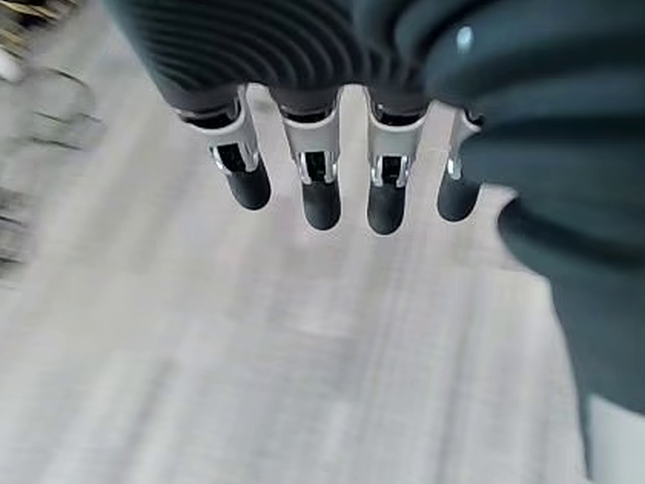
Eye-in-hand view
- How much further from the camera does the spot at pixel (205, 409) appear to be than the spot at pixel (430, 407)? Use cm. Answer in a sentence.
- The depth offset of the spot at pixel (205, 409) relative to the spot at pixel (430, 407) is 10.9 cm.
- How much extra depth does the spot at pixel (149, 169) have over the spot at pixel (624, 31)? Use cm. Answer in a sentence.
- Measured from the camera, the spot at pixel (149, 169) sits behind the spot at pixel (624, 31) by 93.0 cm.
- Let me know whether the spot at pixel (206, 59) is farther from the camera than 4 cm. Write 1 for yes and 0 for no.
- 1
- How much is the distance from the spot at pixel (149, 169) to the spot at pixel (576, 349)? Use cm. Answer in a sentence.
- The estimated distance from the spot at pixel (576, 349) to the spot at pixel (149, 169) is 99.0 cm.
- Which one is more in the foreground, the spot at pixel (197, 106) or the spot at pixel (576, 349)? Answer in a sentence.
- Between the spot at pixel (197, 106) and the spot at pixel (576, 349), the lens is nearest to the spot at pixel (576, 349).
